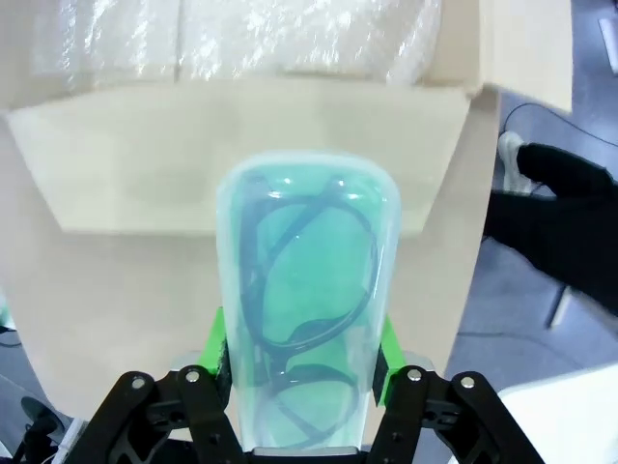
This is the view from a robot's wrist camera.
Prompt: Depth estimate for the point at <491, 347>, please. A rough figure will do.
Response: The camera is 58 in from the point at <491, 347>.

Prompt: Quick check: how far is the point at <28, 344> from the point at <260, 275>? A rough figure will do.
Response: Around 20 in, point to point.

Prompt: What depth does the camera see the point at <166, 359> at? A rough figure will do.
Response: Maybe 15 in.

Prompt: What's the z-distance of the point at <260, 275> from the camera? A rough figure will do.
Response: About 4 in.

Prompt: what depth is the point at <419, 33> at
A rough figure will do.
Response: 9 in or so.

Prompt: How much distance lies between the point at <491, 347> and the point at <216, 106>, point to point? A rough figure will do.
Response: approx 67 in

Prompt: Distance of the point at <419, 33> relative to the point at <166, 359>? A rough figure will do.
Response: Just about 17 in.

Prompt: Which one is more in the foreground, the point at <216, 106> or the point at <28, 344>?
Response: The nearer one is the point at <216, 106>.

